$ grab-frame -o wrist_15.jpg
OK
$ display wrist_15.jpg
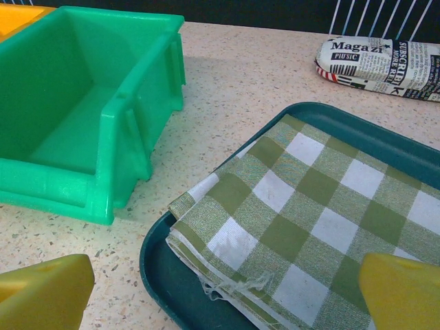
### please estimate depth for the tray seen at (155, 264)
6.4 inches from the camera.

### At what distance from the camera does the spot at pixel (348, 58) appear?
Estimated at 11.1 inches.

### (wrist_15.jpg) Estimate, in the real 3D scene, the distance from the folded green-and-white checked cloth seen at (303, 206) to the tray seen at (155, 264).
They're about 4.1 inches apart.

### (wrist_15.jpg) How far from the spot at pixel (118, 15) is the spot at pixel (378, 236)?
About 10.7 inches.

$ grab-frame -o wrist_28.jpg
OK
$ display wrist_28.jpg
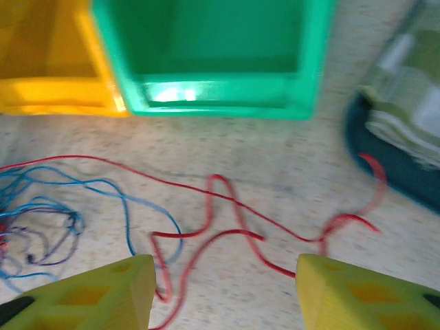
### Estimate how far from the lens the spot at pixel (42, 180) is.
The camera is 9.1 inches from the spot at pixel (42, 180).

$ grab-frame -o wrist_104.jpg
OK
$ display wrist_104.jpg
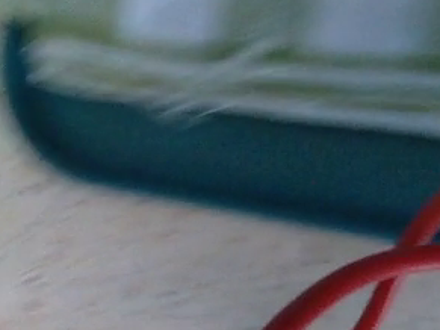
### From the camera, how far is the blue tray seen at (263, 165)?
6.0 inches from the camera.

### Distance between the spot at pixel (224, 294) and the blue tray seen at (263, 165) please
Just about 1.4 inches.

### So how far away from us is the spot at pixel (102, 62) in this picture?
The camera is 6.0 inches from the spot at pixel (102, 62).

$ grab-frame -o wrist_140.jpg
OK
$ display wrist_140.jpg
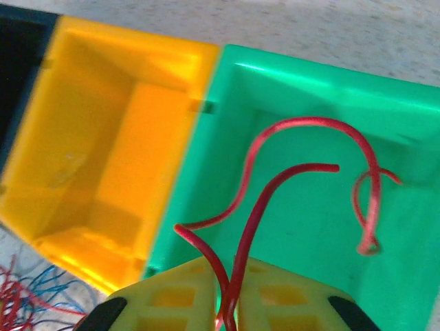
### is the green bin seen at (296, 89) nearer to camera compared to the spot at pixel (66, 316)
Yes.

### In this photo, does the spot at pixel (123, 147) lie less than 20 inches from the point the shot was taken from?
Yes.

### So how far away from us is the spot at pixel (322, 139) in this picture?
It's roughly 7.5 inches from the lens.

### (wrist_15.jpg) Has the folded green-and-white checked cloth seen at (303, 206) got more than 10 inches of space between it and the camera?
No.

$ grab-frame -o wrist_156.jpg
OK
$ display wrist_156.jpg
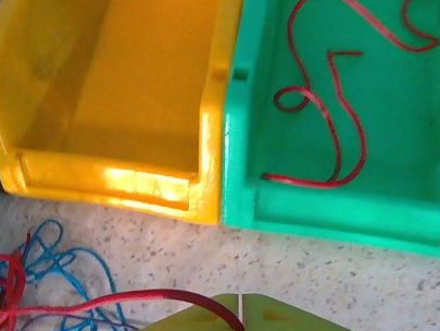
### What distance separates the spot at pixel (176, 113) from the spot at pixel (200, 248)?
Roughly 3.3 inches in a straight line.

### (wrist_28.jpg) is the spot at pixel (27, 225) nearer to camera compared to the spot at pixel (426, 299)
No.

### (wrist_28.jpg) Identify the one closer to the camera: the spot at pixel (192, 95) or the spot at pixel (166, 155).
Closer: the spot at pixel (192, 95)

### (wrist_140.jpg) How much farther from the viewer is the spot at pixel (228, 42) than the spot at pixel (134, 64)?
It's 1.3 inches deeper.

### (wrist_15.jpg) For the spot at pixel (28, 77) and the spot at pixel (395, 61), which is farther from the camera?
The more distant is the spot at pixel (395, 61).

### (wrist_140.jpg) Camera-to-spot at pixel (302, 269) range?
That's 7.3 inches.

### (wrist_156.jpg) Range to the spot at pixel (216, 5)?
Roughly 11.2 inches.

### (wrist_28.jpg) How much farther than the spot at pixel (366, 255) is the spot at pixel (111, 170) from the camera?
Roughly 2.0 inches.

